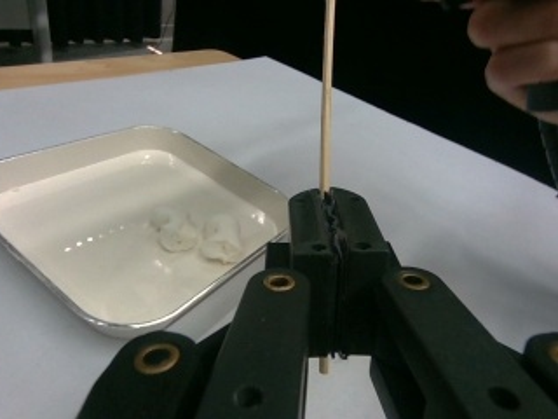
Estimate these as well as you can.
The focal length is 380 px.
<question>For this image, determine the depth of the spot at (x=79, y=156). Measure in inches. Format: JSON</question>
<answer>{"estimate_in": 10.4}</answer>
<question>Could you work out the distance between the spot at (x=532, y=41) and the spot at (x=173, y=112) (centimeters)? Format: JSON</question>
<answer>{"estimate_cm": 30.4}</answer>
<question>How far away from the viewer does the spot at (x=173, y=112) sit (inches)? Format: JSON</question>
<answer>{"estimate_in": 14.7}</answer>
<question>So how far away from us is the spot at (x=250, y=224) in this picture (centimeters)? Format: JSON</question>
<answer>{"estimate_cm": 26.3}</answer>
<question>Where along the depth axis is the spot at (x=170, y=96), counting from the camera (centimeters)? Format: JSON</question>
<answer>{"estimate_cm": 40.1}</answer>
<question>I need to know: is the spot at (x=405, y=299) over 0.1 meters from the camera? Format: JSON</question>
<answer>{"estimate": false}</answer>
